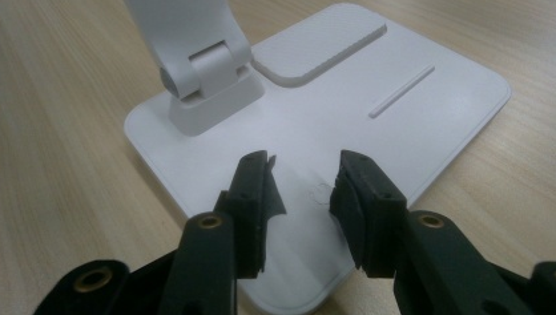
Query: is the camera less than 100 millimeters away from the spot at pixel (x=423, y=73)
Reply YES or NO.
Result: NO
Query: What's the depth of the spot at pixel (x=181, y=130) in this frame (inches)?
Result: 5.2 inches
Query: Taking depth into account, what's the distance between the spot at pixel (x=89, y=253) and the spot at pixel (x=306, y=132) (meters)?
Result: 0.105 meters
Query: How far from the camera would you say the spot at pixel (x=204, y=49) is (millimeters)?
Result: 120 millimeters
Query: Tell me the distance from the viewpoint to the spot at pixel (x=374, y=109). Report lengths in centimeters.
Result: 13.9 centimeters
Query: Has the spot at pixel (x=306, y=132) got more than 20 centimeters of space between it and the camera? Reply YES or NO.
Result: NO
